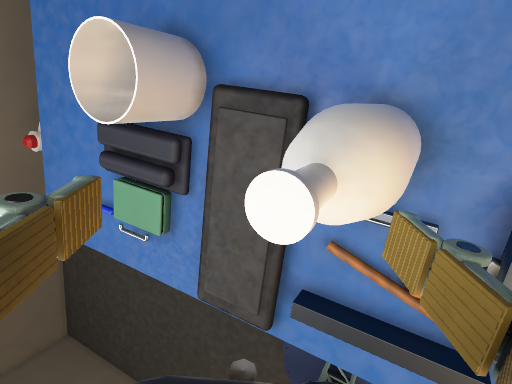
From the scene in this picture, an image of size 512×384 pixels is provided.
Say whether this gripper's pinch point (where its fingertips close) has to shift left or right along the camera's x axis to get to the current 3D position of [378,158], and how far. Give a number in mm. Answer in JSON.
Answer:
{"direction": "right", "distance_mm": 124}

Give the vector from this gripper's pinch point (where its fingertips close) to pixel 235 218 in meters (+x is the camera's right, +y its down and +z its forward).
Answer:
(-0.041, 0.043, 0.538)

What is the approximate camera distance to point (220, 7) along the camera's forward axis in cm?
69.3

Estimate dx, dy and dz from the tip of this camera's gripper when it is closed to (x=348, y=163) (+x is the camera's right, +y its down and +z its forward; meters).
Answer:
(0.092, -0.043, 0.109)

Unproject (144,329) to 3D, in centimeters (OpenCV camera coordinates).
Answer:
(-76.0, 93.7, 226.4)

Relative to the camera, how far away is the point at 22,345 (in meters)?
2.452

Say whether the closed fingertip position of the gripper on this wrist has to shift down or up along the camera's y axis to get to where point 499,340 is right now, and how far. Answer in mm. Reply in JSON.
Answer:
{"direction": "down", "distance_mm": 39}

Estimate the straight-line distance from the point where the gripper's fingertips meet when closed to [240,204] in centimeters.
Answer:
52.4

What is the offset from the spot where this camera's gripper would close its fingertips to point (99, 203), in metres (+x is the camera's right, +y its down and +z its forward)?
(-0.087, -0.009, -0.010)

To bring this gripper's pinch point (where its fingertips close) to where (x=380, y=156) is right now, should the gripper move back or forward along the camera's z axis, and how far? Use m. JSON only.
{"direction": "forward", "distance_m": 0.121}

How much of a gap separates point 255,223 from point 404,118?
1.116 feet

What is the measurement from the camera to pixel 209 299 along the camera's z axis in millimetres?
849

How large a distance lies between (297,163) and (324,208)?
5.2 centimetres

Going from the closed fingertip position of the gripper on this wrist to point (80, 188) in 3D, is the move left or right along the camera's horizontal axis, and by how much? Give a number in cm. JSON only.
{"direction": "left", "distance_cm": 8.6}

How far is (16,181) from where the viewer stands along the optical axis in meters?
2.129

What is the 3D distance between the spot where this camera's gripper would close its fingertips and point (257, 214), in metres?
0.047

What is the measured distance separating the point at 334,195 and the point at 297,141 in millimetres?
76

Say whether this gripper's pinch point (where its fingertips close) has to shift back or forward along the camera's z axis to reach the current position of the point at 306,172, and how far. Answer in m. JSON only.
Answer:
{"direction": "forward", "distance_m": 0.068}

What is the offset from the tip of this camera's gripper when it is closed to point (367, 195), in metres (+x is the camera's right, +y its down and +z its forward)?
(0.114, -0.012, 0.122)

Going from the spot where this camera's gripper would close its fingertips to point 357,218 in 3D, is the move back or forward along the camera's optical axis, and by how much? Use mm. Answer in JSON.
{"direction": "forward", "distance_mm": 142}
